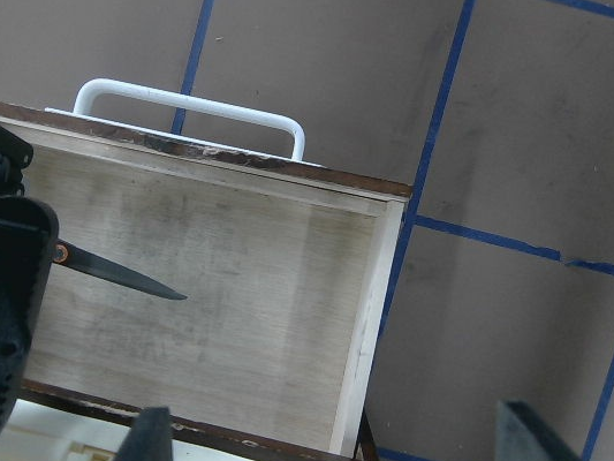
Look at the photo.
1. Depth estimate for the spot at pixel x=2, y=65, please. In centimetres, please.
That's 51.1 cm.
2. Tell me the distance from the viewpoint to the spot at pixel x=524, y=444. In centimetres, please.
The depth is 12.9 cm.
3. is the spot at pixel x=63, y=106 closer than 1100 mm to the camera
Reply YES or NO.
YES
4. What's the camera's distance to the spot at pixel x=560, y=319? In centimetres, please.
I'd estimate 53.8 cm.
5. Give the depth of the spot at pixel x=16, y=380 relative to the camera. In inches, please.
The depth is 9.1 in.
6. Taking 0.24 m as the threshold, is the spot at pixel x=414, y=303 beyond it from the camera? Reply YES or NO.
YES
